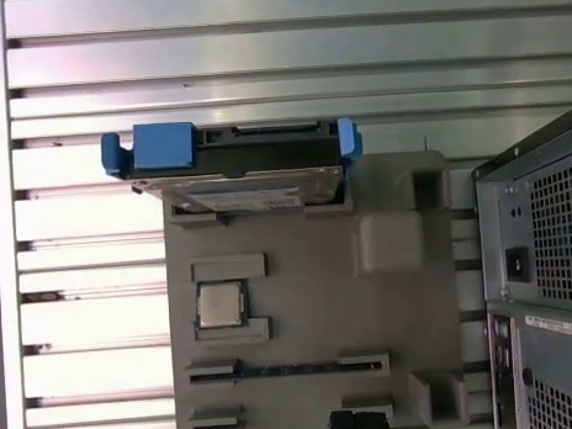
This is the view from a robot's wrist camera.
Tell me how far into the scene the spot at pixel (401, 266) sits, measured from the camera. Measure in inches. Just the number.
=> 9.0
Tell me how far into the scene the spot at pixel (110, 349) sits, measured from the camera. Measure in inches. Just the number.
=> 14.9
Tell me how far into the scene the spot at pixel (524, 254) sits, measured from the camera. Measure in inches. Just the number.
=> 12.3
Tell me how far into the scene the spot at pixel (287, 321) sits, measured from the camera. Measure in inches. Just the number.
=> 14.3
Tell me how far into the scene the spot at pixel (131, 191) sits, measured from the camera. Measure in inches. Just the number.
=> 15.3
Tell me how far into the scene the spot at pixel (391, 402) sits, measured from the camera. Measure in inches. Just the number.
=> 13.6
